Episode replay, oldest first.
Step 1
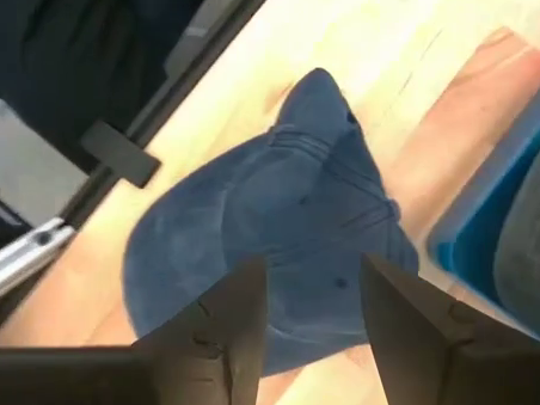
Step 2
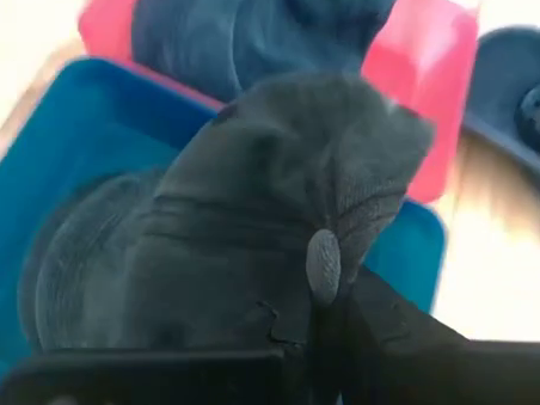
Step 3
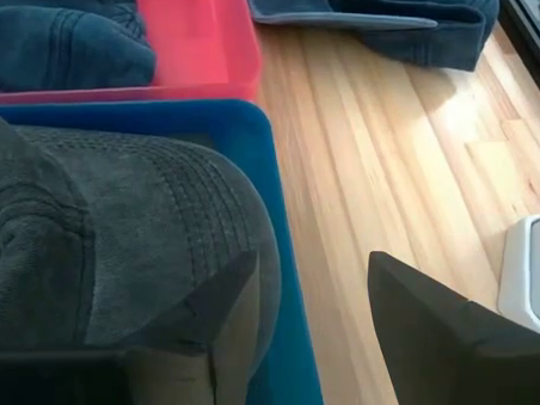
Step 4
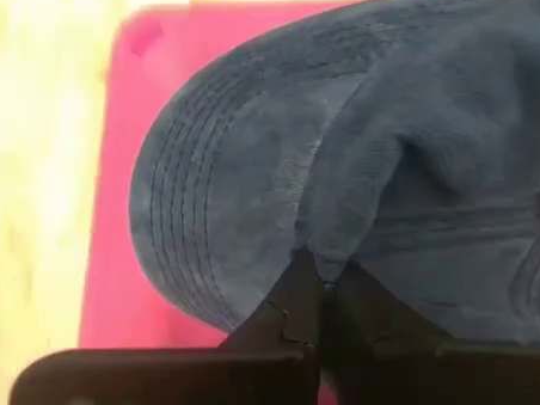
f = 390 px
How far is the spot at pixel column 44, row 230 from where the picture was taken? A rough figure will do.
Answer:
25 centimeters.
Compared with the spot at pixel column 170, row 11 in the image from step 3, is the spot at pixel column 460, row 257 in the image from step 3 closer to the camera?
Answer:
yes
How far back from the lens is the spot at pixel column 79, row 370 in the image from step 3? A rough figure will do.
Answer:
I'd estimate 3 centimeters.
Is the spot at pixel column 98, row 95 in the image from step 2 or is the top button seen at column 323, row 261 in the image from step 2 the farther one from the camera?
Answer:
The spot at pixel column 98, row 95 in the image from step 2 is further.
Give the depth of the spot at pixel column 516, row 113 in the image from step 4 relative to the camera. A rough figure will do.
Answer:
Depth: 11 centimeters.
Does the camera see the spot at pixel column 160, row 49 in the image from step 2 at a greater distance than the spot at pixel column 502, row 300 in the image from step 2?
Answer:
no
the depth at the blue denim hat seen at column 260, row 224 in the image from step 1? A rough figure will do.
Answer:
26 centimeters from the camera.
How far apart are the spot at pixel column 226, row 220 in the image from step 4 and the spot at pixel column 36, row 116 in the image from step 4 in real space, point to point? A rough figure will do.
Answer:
Just about 22 centimeters.
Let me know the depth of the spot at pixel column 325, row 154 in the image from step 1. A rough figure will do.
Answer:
Estimated at 26 centimeters.
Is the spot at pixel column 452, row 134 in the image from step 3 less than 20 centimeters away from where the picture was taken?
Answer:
no
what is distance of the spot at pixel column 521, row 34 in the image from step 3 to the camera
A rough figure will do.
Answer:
Maybe 37 centimeters.
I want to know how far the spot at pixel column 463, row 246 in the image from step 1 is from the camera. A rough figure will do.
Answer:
The spot at pixel column 463, row 246 in the image from step 1 sits about 27 centimeters away.
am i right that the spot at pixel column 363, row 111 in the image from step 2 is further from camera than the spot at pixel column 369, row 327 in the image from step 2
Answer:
yes
